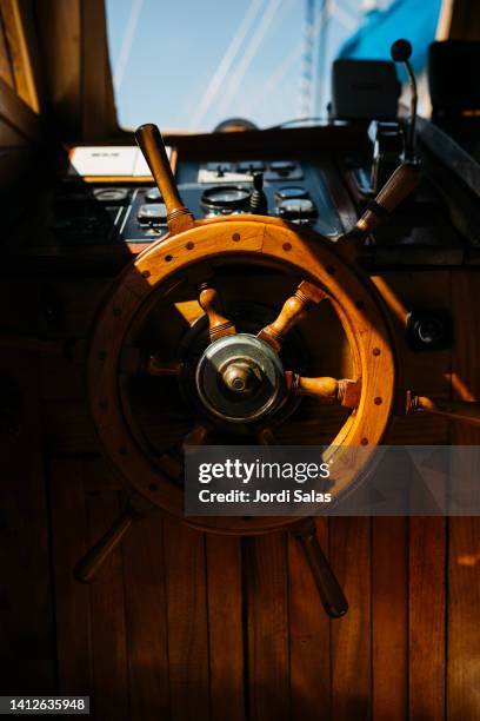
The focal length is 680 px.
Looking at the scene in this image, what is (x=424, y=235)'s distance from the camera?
51.6 inches

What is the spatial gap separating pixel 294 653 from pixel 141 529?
0.42m

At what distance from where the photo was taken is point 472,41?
171 centimetres

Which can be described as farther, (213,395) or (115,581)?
(115,581)

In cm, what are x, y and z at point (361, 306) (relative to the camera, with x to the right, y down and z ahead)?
(18, -8, 99)

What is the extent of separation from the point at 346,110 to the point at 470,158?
467 millimetres

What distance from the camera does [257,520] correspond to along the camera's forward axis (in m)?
1.02

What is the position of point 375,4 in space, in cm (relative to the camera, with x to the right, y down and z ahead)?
(68, -177, 338)

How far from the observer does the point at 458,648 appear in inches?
56.6

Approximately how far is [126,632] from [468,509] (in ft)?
2.47

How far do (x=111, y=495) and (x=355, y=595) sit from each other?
0.55 metres

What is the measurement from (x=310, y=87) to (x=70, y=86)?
309 cm

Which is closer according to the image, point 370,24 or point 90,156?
point 90,156

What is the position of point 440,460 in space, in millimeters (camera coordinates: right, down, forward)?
(405, 201, 1375)

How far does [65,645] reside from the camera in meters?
1.43

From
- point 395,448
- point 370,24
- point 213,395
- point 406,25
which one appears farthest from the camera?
point 370,24

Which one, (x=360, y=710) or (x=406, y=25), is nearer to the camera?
(x=360, y=710)

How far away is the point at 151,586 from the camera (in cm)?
142

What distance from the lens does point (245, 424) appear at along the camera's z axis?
3.42ft

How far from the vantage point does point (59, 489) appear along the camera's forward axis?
138 cm

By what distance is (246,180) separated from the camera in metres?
1.56

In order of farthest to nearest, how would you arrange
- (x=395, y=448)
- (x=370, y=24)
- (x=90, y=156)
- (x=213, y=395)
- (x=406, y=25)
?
(x=370, y=24)
(x=406, y=25)
(x=90, y=156)
(x=395, y=448)
(x=213, y=395)

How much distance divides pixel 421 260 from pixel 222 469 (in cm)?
55
